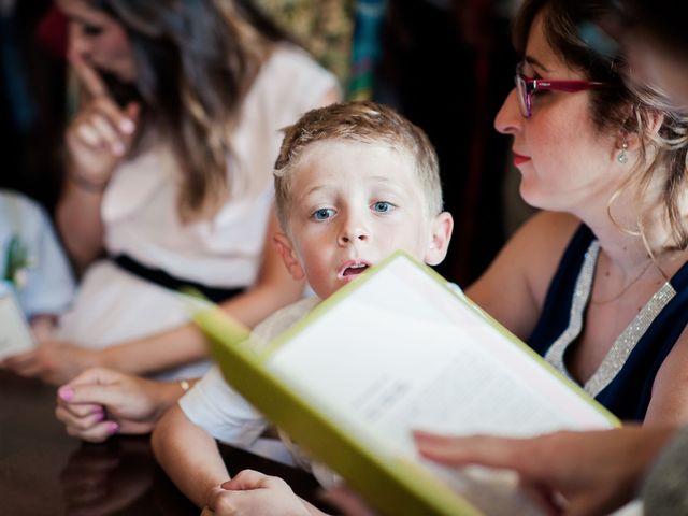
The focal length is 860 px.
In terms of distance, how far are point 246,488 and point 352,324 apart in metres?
0.32

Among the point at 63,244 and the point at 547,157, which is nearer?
the point at 547,157

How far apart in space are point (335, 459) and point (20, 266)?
1.50m

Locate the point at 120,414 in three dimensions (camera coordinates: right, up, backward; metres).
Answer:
(-0.33, -0.23, -1.27)

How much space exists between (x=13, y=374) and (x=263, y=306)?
529mm

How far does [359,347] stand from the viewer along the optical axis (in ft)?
2.61

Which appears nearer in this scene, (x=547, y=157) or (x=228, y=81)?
(x=547, y=157)

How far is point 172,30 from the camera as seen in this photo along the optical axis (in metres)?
2.01

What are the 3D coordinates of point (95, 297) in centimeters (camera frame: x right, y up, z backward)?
(-60, -9, -206)

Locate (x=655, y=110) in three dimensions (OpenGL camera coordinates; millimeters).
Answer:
(414, 197, -1146)

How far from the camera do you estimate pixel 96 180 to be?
2125mm

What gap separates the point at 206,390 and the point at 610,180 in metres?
0.64

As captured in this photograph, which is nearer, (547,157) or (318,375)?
(318,375)

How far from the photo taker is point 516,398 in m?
0.80

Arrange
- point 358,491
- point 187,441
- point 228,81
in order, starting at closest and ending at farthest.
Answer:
point 358,491
point 187,441
point 228,81

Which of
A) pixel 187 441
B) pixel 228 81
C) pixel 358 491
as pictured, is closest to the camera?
pixel 358 491

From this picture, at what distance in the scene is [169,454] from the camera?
114 cm

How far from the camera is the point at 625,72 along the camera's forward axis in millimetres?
1137

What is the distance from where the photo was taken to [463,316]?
2.80 feet

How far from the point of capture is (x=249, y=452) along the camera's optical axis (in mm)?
1196

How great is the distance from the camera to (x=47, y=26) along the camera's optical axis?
2.35 meters

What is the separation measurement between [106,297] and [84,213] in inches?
10.8

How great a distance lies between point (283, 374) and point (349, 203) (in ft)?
1.27
